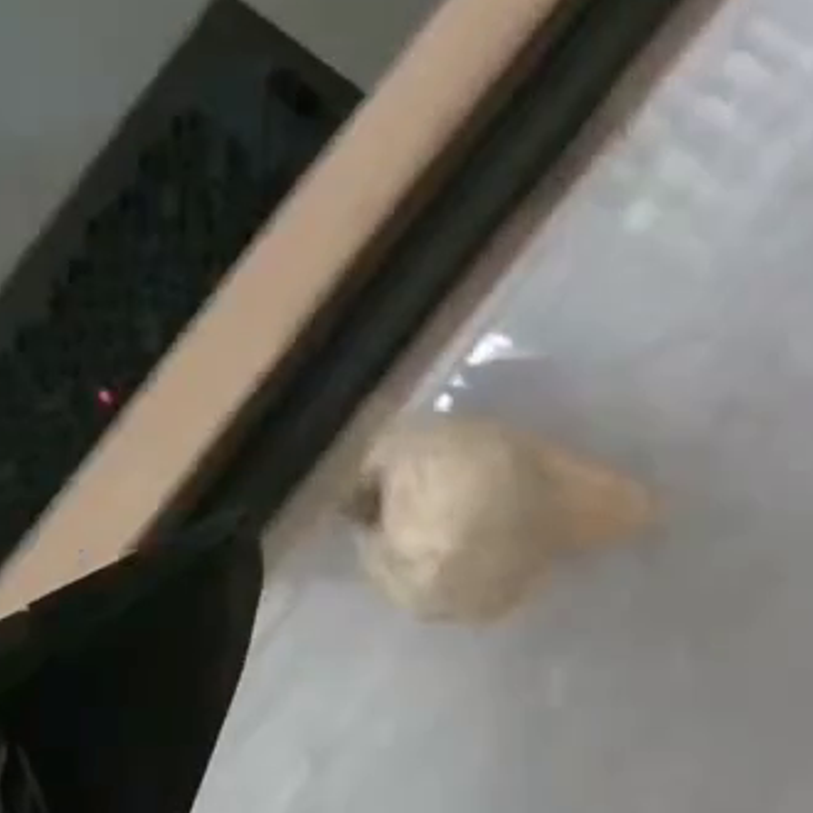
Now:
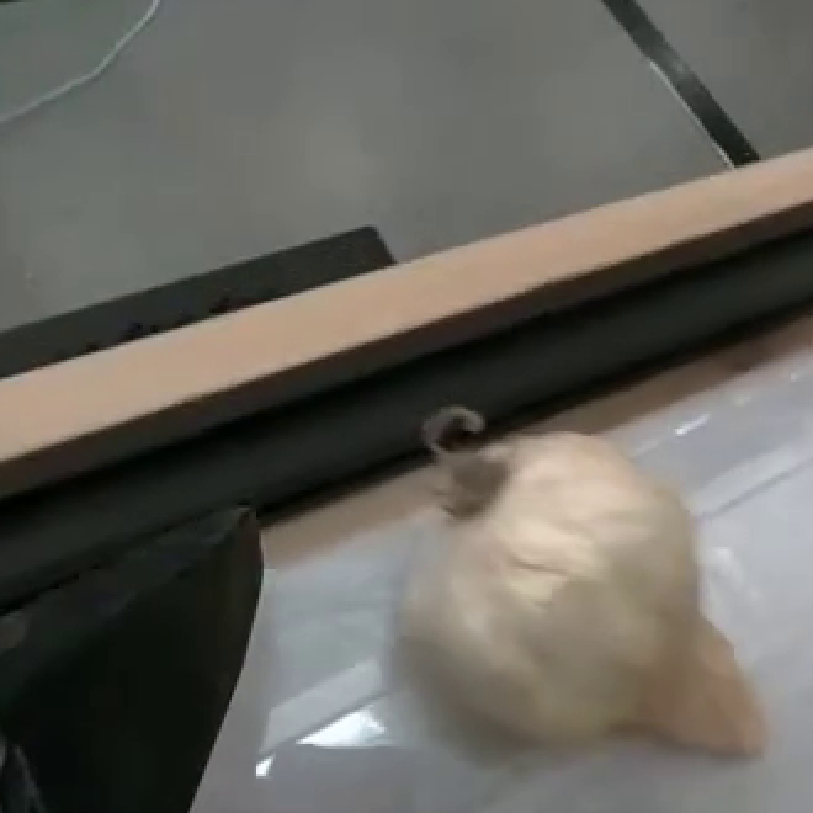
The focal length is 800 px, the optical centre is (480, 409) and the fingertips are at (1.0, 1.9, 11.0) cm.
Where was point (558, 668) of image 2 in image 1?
[462, 598]
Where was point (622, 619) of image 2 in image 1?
[487, 558]
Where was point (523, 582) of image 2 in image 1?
[415, 572]
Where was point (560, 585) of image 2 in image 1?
[437, 564]
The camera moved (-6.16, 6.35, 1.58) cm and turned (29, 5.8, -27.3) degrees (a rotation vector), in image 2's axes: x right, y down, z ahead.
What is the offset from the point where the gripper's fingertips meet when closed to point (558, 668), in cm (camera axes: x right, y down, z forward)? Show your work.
Match in image 1: (462, 598)
Lens distortion: small
With the camera's turn undone = (462, 598) rotated by (-29, -5.8, 27.3) degrees = (135, 1057)
Parallax in x = 135 − 558 = -423 px
Pixels from centre = 135 − 480 = -345 px
Depth = (focal length × move right − pixels from centre × move ahead) ÷ parallax = (800 × (-6.16) − (-345) × 1.58) ÷ (-423) = (-4928 − (-545.1)) ÷ (-423) = -4382.9 ÷ (-423) = 10.4 cm
Right of the camera = (x − centre x) × depth ÷ focal length = (558 − 480) × 10.4 ÷ 800 = 1.0 cm
Down from the camera = (y − centre y) × depth ÷ focal length = (668 − 409) × 10.4 ÷ 800 = 3.4 cm
From the fingertips = (right, down, depth) − fingertips = (1.0, 3.4, 10.4) − (1.0, 1.9, 11.0) = (0.0, 1.5, -0.6) cm
Would closing now pinch that exact spot? maybe
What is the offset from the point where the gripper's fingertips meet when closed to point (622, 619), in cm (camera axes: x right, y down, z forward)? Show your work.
Match in image 1: (487, 558)
Lens distortion: small
With the camera's turn undone = (487, 558) rotated by (-29, -5.8, 27.3) degrees = (195, 1013)
Parallax in x = 195 − 622 = -427 px
Pixels from centre = 195 − 480 = -285 px
Depth = (focal length × move right − pixels from centre × move ahead) ÷ parallax = (800 × (-6.16) − (-285) × 1.58) ÷ (-427) = (-4928 − (-450.3)) ÷ (-427) = -4477.7 ÷ (-427) = 10.5 cm
Right of the camera = (x − centre x) × depth ÷ focal length = (622 − 480) × 10.5 ÷ 800 = 1.9 cm
Down from the camera = (y − centre y) × depth ÷ focal length = (619 − 409) × 10.5 ÷ 800 = 2.8 cm
From the fingertips = (right, down, depth) − fingertips = (1.9, 2.8, 10.5) − (1.0, 1.9, 11.0) = (0.9, 0.9, -0.5) cm
Would closing now pinch that exact spot? yes
